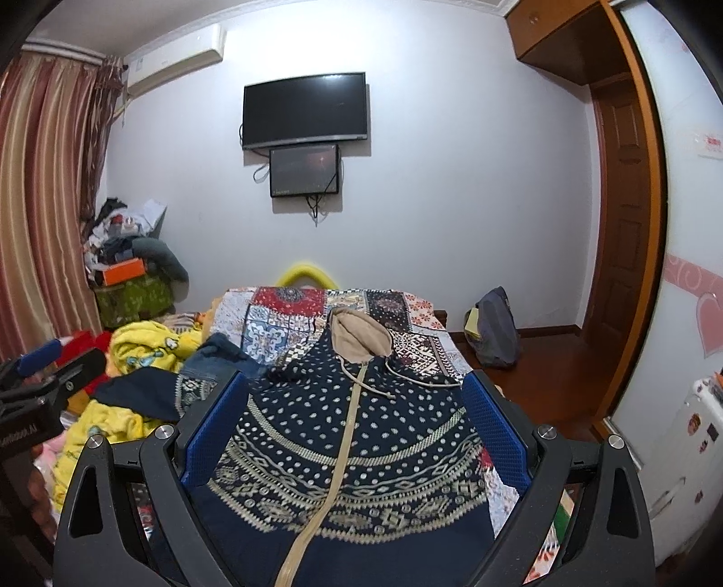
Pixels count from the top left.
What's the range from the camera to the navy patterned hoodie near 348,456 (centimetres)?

I'd say 37.0 centimetres.

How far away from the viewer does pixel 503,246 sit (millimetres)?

About 1594 millimetres.

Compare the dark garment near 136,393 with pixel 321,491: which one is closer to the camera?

Pixel 321,491 is the nearer one.

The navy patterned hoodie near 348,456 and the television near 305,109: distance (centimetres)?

I get 162.0 centimetres.

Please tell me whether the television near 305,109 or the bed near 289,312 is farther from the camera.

The television sits farther back.

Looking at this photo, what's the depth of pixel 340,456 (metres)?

The depth is 0.370 metres.

